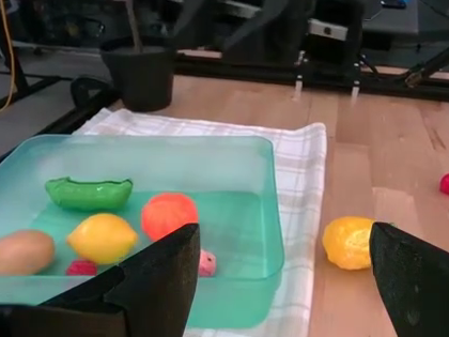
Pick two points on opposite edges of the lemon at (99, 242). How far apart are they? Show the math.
Physical size ≈ 4.4 cm
Endpoints: (84, 258), (123, 219)
Apparent size = √((123 - 84)² + (258 - 219)²) = 55 px
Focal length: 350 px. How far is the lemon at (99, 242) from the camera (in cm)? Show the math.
Distance from the camera = focal length × physical size / apparent size = 350 × 4.4 / 55 = 28.0 cm
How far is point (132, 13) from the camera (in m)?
0.509
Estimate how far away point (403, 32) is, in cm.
82.9
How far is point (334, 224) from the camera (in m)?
0.309
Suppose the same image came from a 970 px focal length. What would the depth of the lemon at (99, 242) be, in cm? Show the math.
Distance from the camera = focal length × physical size / apparent size = 970 × 4.4 / 55 = 77.6 cm
